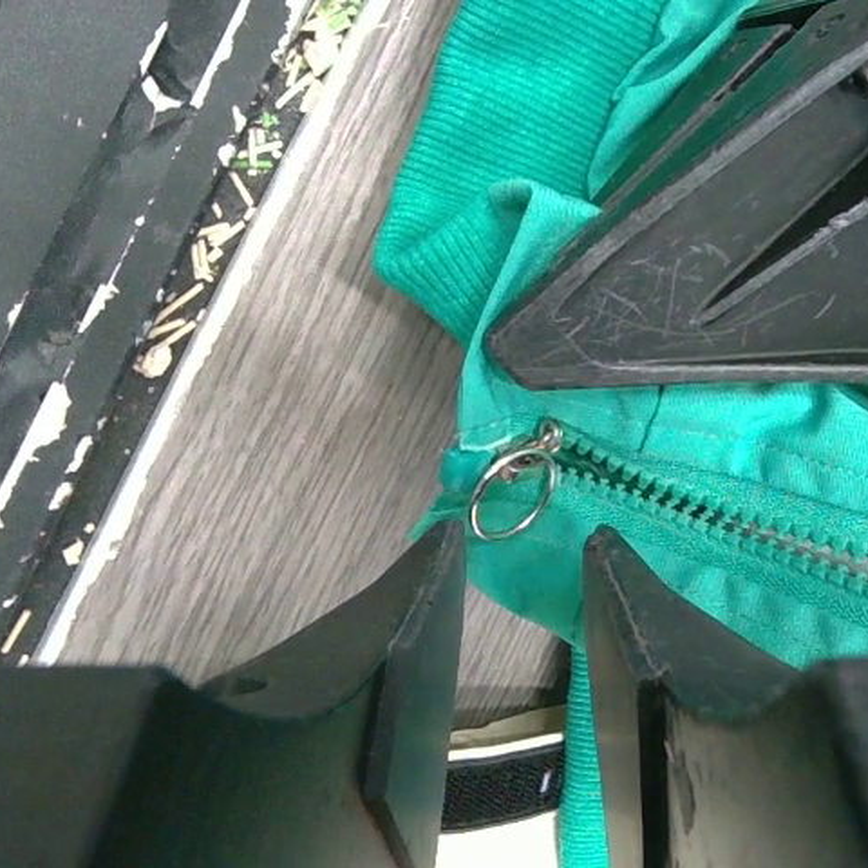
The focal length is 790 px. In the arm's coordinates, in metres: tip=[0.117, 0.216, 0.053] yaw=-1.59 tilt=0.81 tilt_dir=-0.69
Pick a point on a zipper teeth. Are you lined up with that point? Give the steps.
Zipper teeth: at (776, 541)
Spot straight below the gripper: (507, 530)
Offset right in the picture ~ 0.035 m
Offset up in the picture ~ 0.003 m
Picture right, in the arm's axes = (cos(yaw), sin(yaw)) = (cos(-1.59), sin(-1.59)) = (-0.019, -1.000)
Picture up, in the arm's axes = (-sin(yaw), cos(yaw)) = (1.000, -0.019)
Move = offset right * picture right + offset up * picture up = 0.035 * (-0.019, -1.000) + 0.003 * (1.000, -0.019) = (0.002, -0.035) m
Goal = tip + move = (0.117, 0.216) + (0.002, -0.035) = (0.119, 0.181) m
Length of the move = sqrt(0.002**2 + (-0.035)**2) = 0.035 m
Lined up (within 0.02 m)? 0.035 >= 0.02, so no
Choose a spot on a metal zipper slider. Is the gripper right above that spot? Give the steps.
Metal zipper slider: at (525, 456)
Spot straight below the gripper: (507, 530)
Offset right in the picture ~ 0.004 m
Offset up in the picture ~ 0.015 m
Picture right, in the arm's axes = (cos(yaw), sin(yaw)) = (cos(-1.59), sin(-1.59)) = (-0.019, -1.000)
Picture up, in the arm's axes = (-sin(yaw), cos(yaw)) = (1.000, -0.019)
Move = offset right * picture right + offset up * picture up = 0.004 * (-0.019, -1.000) + 0.015 * (1.000, -0.019) = (0.015, -0.004) m
Goal = tip + move = (0.117, 0.216) + (0.015, -0.004) = (0.132, 0.212) m
Length of the move = sqrt(0.015**2 + (-0.004)**2) = 0.016 m
Lined up (within 0.02 m)? 0.016 < 0.02, so yes
